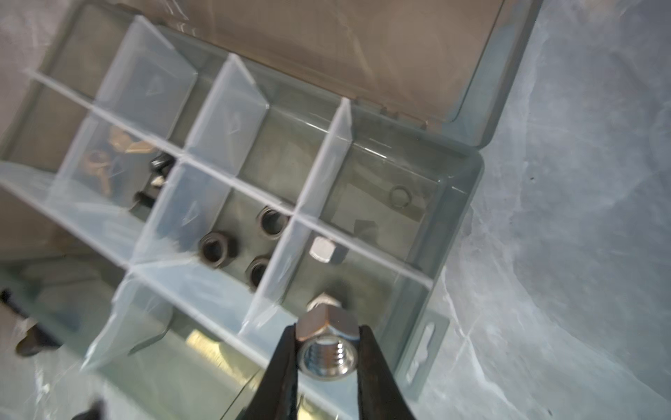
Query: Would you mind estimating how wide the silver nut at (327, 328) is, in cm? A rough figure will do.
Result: 2
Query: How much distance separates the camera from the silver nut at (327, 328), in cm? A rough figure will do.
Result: 8
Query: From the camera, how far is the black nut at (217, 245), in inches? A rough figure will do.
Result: 7
